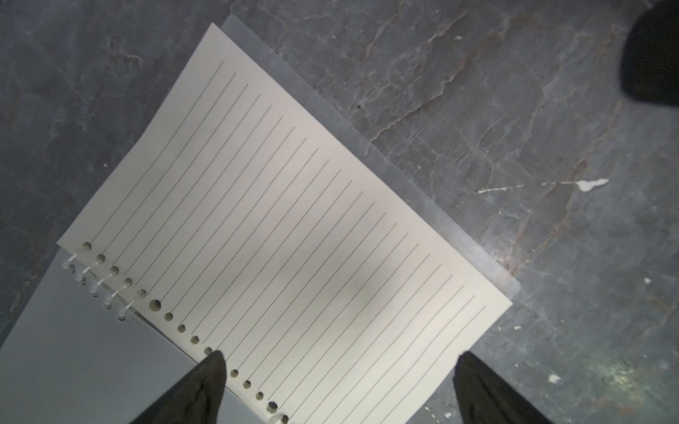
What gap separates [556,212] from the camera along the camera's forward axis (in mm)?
133

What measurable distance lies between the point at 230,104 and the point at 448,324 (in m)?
0.167

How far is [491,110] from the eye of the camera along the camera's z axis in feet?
0.435

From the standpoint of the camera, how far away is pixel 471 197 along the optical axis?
0.136 metres

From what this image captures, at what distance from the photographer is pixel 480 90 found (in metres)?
0.132

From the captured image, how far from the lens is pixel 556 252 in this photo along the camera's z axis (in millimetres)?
135

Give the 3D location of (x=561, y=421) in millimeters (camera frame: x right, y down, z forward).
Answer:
(128, 113, 139)

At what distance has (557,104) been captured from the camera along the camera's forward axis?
13.1cm

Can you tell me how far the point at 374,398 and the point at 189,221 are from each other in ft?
0.475

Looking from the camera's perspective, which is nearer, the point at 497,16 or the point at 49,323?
the point at 497,16

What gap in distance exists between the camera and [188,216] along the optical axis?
0.472ft

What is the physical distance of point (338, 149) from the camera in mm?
137

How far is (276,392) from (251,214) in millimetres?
101

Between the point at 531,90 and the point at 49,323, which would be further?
the point at 49,323

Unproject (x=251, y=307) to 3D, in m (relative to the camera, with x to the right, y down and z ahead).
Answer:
(-0.051, 0.052, 0.145)
